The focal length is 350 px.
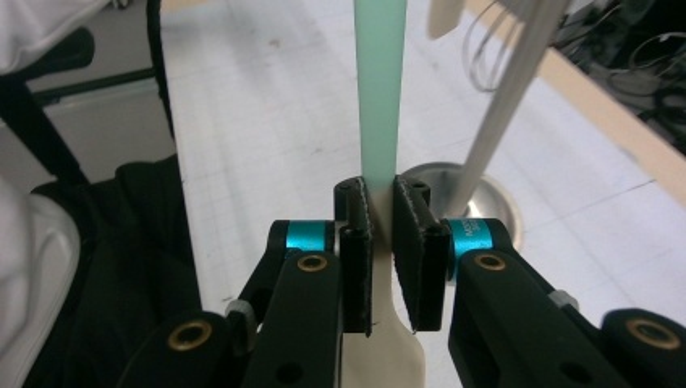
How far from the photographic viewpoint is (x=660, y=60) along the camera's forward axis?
1406 millimetres

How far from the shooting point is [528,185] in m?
0.396

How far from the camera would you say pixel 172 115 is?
0.471 m

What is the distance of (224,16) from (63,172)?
0.443 metres

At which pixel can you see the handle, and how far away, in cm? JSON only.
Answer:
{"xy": [381, 89], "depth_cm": 8.6}

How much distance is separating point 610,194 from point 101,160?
1.453 m

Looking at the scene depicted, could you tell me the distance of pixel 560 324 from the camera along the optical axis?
53 mm

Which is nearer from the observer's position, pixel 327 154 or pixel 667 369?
pixel 667 369

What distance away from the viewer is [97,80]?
1.461m

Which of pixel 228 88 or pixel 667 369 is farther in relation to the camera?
pixel 228 88

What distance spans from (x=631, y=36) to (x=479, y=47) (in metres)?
1.275

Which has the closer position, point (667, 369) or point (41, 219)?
point (667, 369)

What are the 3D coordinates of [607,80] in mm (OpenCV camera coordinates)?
(1085, -465, 1434)

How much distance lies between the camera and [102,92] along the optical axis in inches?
56.82

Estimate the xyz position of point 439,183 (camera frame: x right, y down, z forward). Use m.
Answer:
(0.108, -0.011, 0.396)

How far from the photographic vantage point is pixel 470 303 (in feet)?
0.214

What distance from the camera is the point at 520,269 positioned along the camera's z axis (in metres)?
0.067

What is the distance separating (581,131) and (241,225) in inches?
16.88
